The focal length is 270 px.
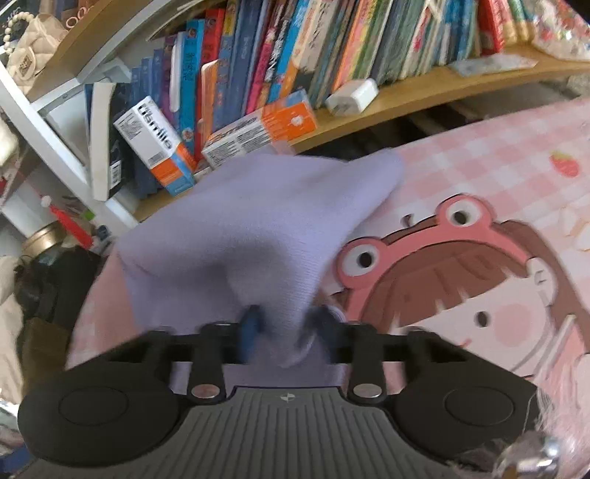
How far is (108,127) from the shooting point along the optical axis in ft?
0.89

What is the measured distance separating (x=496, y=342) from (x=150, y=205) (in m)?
0.47

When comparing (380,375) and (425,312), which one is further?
(425,312)

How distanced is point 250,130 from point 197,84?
0.362 ft

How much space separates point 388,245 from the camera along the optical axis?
20.7cm

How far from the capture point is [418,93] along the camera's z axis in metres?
0.26

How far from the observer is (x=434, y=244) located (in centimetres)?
18.6

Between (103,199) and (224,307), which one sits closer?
(224,307)

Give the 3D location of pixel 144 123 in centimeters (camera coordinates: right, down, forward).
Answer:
(-18.0, -15.6, 29.1)

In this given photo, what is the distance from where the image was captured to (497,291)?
140 millimetres

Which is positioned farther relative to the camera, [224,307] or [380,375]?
[224,307]

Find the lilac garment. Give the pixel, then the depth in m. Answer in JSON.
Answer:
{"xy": [258, 228], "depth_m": 0.147}

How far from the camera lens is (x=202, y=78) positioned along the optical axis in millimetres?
280

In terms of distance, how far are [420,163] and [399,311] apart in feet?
0.52

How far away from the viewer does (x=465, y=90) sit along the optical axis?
0.24m

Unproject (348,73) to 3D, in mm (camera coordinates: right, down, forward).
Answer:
(79, -220, 296)

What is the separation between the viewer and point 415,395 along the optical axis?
0.05 m

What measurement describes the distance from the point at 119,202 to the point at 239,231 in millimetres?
340
